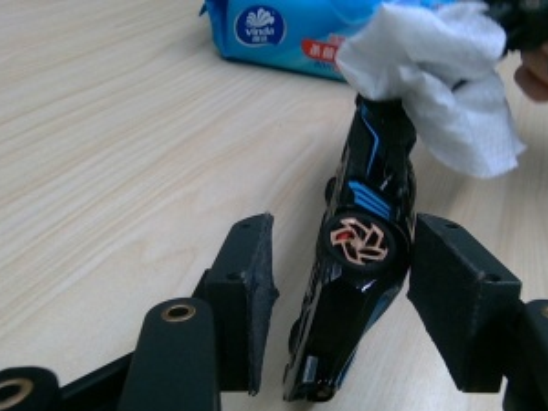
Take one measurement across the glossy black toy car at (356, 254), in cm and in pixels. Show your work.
Real size ~ 2.3 cm
Opposite edges: (316, 244), (408, 267)
Apparent size = sqrt((408 - 316)**2 + (267 - 244)**2) = 95 px
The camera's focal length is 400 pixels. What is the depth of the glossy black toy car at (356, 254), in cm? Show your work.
Distance from the camera = focal length * real size / apparent size = 400 * 2.3 / 95 = 9.7 cm
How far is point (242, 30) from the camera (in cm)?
28.2
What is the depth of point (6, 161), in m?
0.20
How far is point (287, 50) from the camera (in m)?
0.29
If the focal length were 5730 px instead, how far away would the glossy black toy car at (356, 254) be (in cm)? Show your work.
Distance from the camera = focal length * real size / apparent size = 5730 * 2.3 / 95 = 138.7 cm
